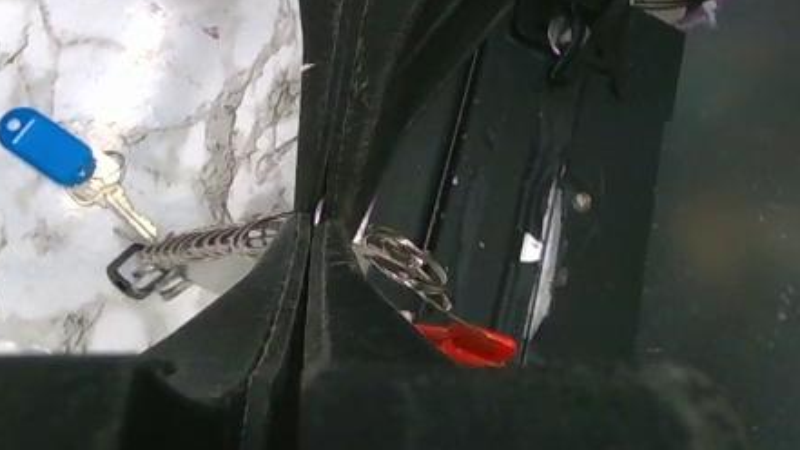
Using clock directions with 12 straight ahead, is the silver key at <104, 189> nearer 3 o'clock or 9 o'clock for someone behind the camera facing the same way?
Answer:
9 o'clock
Is the silver key at <104, 189> less or more of a hazard to an arm working on the right side of the view than to one on the left?
Answer:
less
